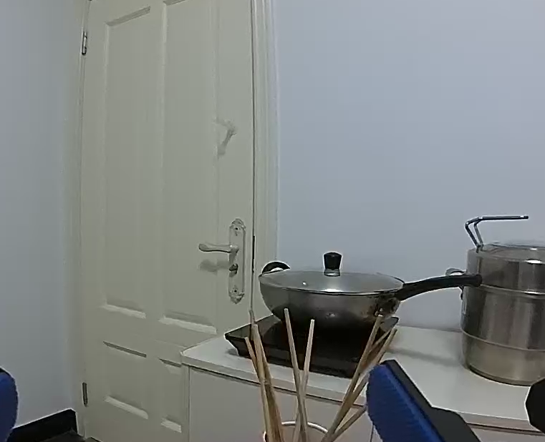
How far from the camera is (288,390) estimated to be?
73.0 centimetres

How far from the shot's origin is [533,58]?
946 mm

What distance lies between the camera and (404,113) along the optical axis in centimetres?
111.8

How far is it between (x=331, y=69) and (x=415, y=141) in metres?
0.31

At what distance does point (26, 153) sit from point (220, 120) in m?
0.85

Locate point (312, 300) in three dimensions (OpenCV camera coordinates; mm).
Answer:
(78, 149, 827)

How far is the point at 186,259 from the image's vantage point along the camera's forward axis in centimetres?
145.4

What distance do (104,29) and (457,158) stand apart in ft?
4.74

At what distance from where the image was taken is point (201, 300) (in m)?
1.43

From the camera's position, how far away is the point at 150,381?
1.55m

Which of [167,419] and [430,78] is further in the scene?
[167,419]

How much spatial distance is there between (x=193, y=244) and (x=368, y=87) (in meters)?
0.75

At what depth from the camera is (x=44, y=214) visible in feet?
5.46

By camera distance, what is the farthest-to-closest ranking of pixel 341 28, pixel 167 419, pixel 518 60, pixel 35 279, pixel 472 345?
1. pixel 35 279
2. pixel 167 419
3. pixel 341 28
4. pixel 518 60
5. pixel 472 345

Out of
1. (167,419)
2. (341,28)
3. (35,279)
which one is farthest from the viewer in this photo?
(35,279)

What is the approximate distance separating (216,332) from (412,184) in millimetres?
766

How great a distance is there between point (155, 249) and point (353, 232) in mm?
717

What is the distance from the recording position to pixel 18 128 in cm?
154.4

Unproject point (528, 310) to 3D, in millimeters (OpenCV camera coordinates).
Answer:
(455, 146, 671)

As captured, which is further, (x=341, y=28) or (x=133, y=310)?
(x=133, y=310)

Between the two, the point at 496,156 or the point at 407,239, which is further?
the point at 407,239

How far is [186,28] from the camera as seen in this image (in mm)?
1450

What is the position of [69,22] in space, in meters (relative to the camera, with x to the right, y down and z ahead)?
(-0.879, -0.925, 1.718)
